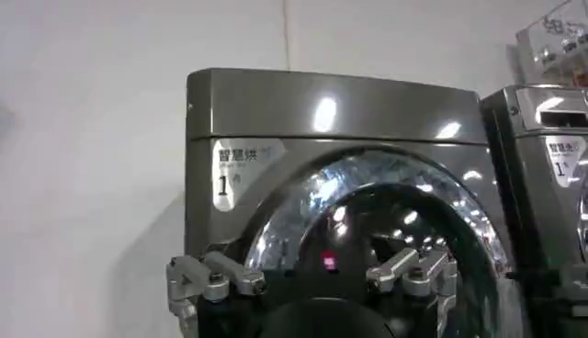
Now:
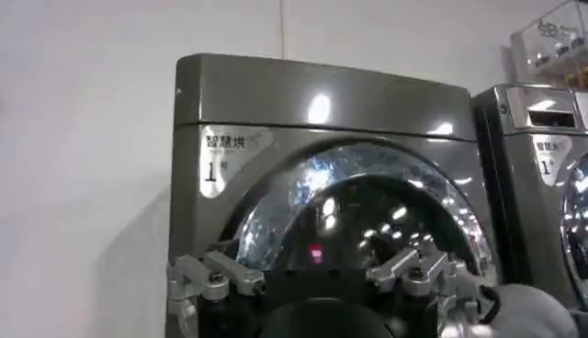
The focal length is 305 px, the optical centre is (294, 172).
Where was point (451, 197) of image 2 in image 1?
[462, 200]
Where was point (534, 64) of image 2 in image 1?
[541, 62]
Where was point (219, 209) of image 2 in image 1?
[233, 222]
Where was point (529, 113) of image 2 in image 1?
[540, 114]
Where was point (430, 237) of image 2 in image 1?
[442, 241]
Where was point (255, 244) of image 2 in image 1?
[269, 254]
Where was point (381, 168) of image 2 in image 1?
[392, 176]
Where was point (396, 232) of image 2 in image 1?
[408, 237]
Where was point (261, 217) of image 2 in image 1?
[273, 227]
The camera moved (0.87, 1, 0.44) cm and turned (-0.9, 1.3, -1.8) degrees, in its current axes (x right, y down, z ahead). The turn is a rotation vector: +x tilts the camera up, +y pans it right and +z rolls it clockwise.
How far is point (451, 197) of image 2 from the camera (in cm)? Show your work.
Same point in image 1: (462, 200)
Lens distortion: small
Without the rotation = (462, 200) rotated by (0.9, -1.3, 1.8) degrees = (452, 200)
Shift in y = 200 - 197 = 3 px, too small to triangulate
Depth ≈ 60.3 cm
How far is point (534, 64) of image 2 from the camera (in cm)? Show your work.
Same point in image 1: (541, 62)
Lens distortion: small
Without the rotation = (541, 62) rotated by (0.9, -1.3, 1.8) degrees = (534, 66)
Shift in y = 66 - 64 = 2 px, too small to triangulate
Depth ≈ 201.8 cm
